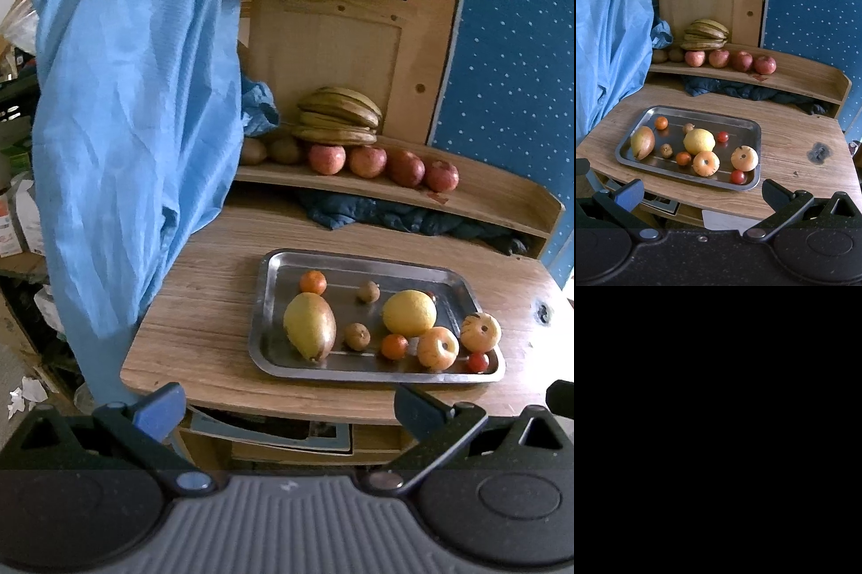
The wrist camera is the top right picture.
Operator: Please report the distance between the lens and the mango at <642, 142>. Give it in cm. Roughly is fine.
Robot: 34
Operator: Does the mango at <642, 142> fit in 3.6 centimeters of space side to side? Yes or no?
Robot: No
